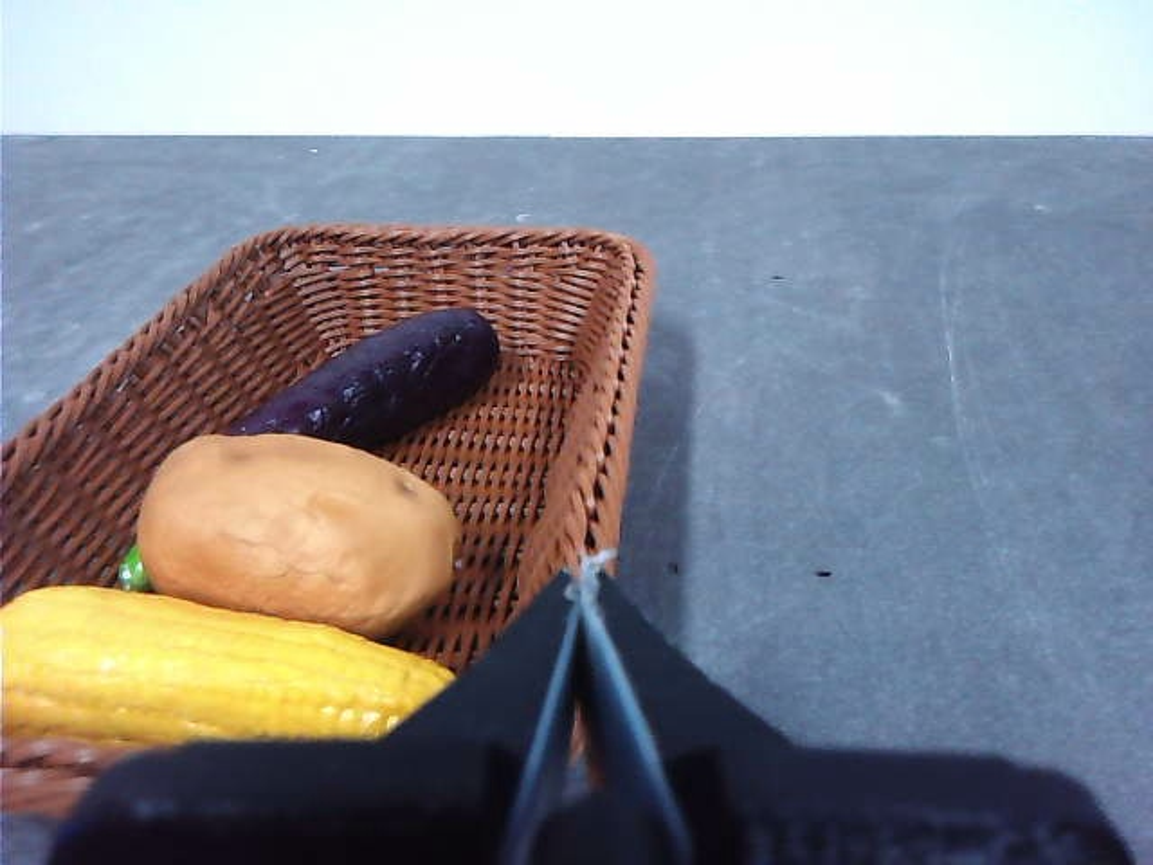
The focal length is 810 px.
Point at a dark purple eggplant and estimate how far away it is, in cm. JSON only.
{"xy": [379, 379], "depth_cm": 31.0}
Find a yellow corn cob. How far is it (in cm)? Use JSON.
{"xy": [199, 665], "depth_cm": 19.6}
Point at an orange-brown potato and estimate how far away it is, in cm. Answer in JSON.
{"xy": [296, 530], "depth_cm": 21.7}
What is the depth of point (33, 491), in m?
0.25
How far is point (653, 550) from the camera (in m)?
0.30
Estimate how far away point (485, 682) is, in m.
0.09
